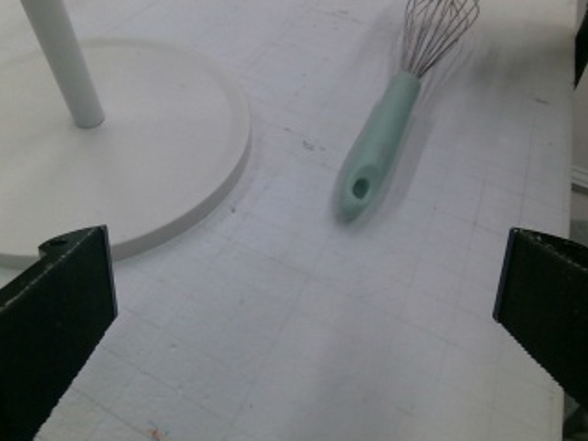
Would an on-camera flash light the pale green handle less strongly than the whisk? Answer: no
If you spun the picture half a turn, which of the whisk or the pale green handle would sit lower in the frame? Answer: the whisk
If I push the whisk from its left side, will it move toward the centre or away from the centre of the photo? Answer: away from the centre
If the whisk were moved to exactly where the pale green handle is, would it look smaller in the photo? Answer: no
